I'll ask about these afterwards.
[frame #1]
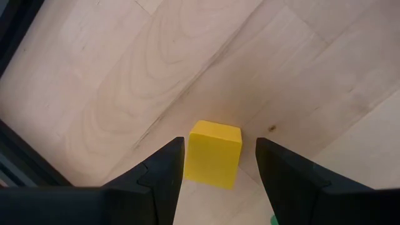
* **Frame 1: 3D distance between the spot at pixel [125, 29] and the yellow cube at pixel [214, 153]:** 9.9 cm
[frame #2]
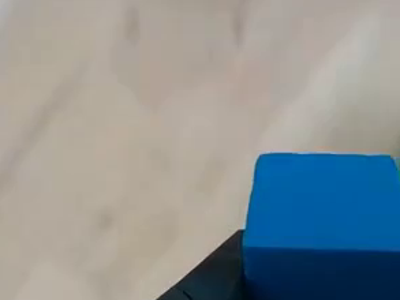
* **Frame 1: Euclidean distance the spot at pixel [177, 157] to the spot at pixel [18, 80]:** 15.2 cm
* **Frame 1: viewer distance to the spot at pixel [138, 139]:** 14.8 cm
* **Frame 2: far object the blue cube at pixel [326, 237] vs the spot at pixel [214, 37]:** the spot at pixel [214, 37]
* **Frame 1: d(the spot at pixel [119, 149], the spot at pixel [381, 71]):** 17.8 cm
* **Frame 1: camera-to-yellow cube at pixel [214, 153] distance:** 10.7 cm
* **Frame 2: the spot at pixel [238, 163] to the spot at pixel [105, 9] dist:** 10.0 cm
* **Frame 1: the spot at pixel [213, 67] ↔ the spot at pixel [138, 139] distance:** 7.5 cm
